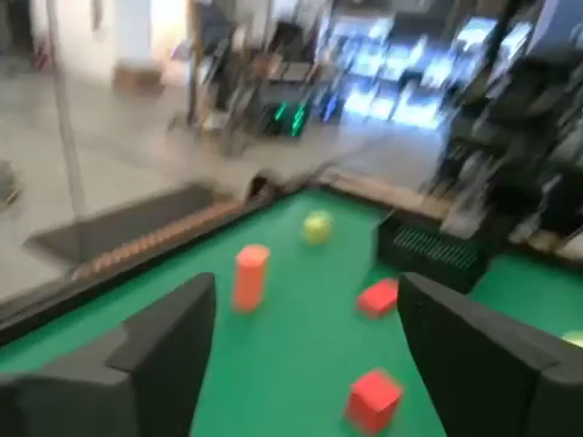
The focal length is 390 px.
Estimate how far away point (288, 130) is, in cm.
501.0
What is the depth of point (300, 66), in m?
4.886
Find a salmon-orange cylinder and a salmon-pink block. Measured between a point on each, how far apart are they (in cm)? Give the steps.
Salmon-orange cylinder: at (253, 255), depth ≈ 41.6 cm
Salmon-pink block: at (377, 301), depth ≈ 45.7 cm
Offset in the image plane ≈ 15.3 cm
Depth offset = 45.7 - 41.6 = 4.1 cm
Straight-line distance = √(offset in the image plane² + depth offset²) = √(15.3² + 4.1²) = 15.8 cm
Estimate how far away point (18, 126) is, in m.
3.788
